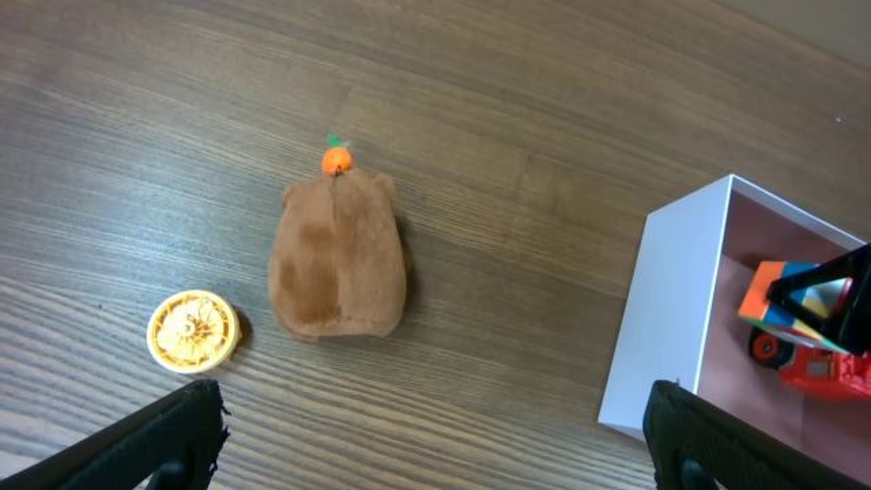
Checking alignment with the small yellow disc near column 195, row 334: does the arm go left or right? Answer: left
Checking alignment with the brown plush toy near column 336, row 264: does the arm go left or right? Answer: left
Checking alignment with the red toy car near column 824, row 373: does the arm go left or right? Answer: right
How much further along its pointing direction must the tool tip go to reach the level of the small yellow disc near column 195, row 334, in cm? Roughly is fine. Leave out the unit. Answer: 15
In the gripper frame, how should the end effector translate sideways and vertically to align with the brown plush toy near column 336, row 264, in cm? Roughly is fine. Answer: 6 left / 5 down
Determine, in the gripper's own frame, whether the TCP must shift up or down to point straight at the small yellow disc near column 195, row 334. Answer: down
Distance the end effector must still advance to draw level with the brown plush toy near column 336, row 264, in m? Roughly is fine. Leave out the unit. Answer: 0.15
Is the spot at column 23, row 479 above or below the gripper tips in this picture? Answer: below
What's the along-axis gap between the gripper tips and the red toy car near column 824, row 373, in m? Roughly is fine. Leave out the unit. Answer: 0.18
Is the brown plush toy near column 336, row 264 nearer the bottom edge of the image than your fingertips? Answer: no
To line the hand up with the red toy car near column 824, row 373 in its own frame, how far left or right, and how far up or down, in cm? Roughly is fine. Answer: 29 right / 16 down
